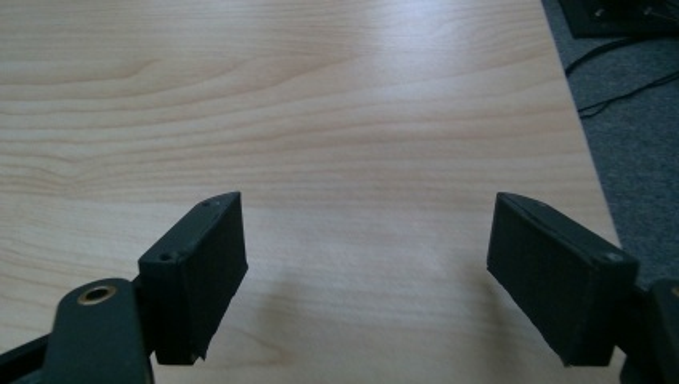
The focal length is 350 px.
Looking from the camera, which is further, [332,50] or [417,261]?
[332,50]

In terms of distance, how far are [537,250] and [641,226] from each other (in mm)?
1052

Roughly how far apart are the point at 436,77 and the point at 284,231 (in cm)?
9.7

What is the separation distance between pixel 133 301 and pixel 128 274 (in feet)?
0.245

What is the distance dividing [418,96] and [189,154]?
10.3 cm

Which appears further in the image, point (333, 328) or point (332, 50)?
point (332, 50)

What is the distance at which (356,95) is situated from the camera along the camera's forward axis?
0.517ft

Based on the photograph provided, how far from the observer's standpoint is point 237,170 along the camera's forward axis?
14.2 centimetres

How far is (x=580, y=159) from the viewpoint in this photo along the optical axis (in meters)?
0.129

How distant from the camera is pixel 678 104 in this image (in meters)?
1.016

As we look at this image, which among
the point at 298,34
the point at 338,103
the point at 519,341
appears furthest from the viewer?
the point at 298,34

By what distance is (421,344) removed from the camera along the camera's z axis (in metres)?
0.103

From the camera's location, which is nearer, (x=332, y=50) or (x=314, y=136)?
(x=314, y=136)

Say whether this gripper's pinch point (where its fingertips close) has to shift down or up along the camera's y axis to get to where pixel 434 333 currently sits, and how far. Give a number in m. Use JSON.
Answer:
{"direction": "down", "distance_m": 0.036}

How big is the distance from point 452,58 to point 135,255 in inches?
6.24

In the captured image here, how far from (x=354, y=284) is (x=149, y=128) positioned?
0.118 meters

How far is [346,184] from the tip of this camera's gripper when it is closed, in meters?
0.024

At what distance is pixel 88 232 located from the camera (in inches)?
5.27

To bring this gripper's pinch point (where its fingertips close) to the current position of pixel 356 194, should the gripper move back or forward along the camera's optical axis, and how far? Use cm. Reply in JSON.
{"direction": "forward", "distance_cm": 1.9}

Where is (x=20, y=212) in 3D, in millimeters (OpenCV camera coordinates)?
(-131, 8, 142)

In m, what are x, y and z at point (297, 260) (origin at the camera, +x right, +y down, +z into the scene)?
(-0.014, 0.024, 0.120)

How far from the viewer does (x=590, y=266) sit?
6.2 centimetres

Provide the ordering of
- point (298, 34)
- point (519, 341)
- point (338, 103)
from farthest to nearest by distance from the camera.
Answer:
point (298, 34) > point (338, 103) > point (519, 341)

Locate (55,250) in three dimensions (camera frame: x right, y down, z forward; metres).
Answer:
(-0.108, 0.022, 0.131)

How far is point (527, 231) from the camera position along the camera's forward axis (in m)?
0.078

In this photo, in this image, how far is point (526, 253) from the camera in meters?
0.079

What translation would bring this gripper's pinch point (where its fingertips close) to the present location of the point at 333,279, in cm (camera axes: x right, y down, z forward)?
(-1.0, 2.3, 0.3)
